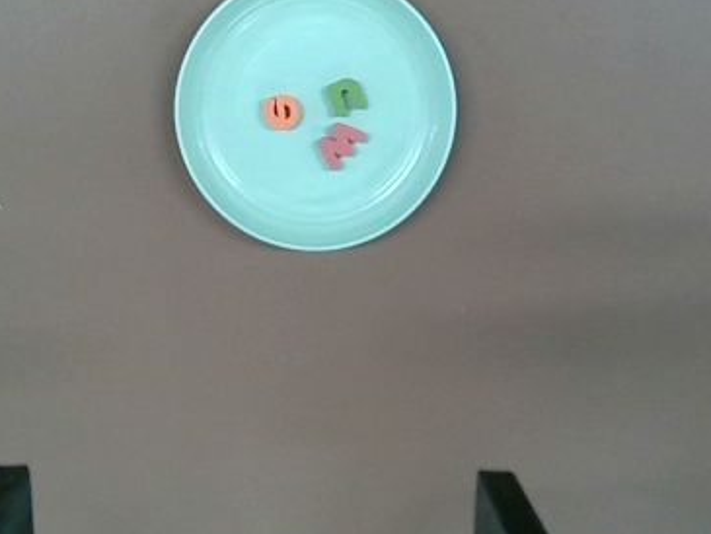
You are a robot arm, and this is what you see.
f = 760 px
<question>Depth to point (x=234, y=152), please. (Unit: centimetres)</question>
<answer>54.7 cm</answer>
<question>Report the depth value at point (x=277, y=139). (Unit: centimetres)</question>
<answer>54.9 cm</answer>
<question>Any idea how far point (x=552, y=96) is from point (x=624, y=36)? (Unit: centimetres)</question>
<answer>6.6 cm</answer>
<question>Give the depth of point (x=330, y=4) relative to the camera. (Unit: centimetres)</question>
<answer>52.2 cm</answer>
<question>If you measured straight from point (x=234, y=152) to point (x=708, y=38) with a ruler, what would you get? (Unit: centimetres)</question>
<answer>35.5 cm</answer>
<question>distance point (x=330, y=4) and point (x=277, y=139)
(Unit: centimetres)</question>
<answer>10.3 cm</answer>
